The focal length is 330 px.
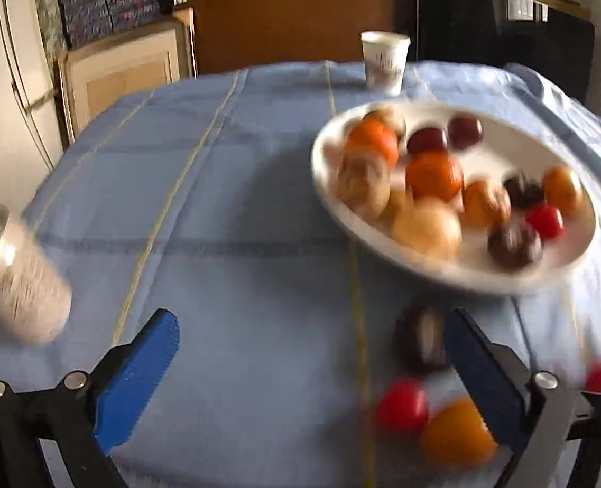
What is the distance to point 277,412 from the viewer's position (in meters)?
0.155

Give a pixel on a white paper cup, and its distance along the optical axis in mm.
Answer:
[385, 62], 394 mm

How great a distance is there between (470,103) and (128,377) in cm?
51.4

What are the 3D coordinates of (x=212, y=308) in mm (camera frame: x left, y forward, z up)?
(57, 203, -42)

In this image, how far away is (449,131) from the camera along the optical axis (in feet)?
0.963

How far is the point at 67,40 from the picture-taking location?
3.278 ft

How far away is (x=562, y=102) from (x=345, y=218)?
55.4 cm

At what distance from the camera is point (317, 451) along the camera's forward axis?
13.9 cm

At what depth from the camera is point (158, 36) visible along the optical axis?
0.970 meters

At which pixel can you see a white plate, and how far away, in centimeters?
(574, 260), 16.3 centimeters

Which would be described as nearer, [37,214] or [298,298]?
[298,298]

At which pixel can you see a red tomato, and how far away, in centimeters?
(403, 405), 13.1 centimeters

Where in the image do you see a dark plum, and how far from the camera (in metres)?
(421, 339), 0.154 metres

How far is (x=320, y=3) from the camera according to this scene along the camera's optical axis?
3.182 feet

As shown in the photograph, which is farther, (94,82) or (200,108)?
(94,82)

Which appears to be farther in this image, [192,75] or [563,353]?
[192,75]

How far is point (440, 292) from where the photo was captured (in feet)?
0.644

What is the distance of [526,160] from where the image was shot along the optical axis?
0.272 metres

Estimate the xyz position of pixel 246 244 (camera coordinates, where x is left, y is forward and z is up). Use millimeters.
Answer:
(40, 240, 0)

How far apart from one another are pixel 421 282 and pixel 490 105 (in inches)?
14.94

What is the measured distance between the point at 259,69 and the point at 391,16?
83.5 cm

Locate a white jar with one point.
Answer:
[14,276]
